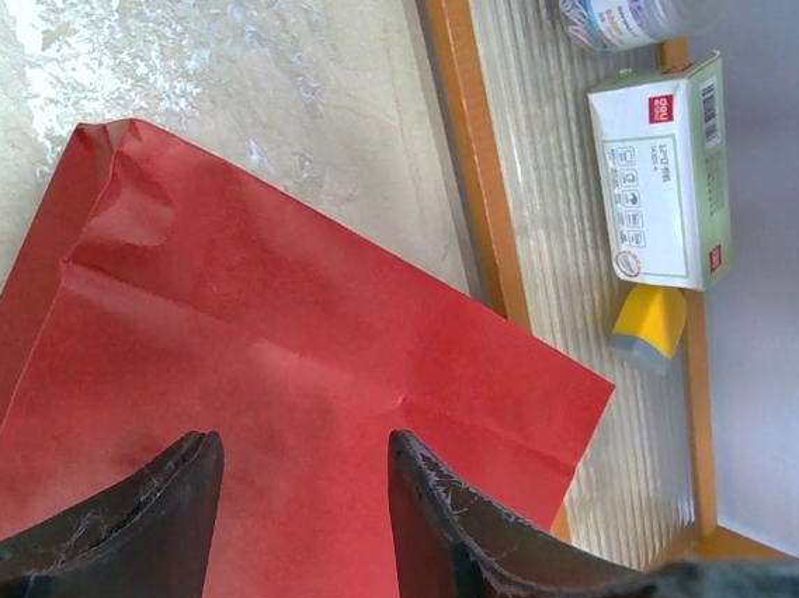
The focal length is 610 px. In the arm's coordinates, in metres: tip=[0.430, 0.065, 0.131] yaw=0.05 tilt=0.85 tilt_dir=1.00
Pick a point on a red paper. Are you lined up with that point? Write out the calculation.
Red paper: pixel (202, 312)
Going straight down, the gripper lands at: (235, 403)
Gap right in the picture ≈ -0.011 m
Gap up in the picture ≈ 0.029 m
Picture right, in the arm's axes = (cos(yaw), sin(yaw)) = (cos(0.05), sin(0.05)) = (0.999, 0.050)
Picture up, in the arm's axes = (-sin(yaw), cos(yaw)) = (-0.050, 0.999)
Move = gap right × picture right + gap up × picture up = -0.011 × (0.999, 0.050) + 0.029 × (-0.050, 0.999) = (-0.012, 0.028) m
Target = tip + move = (0.430, 0.065) + (-0.012, 0.028) = (0.418, 0.093) m
Distance to move = √((-0.012)² + 0.028²) = 0.030 m
Lined up (within 0.02 m)? 0.030 ≥ 0.02, so no
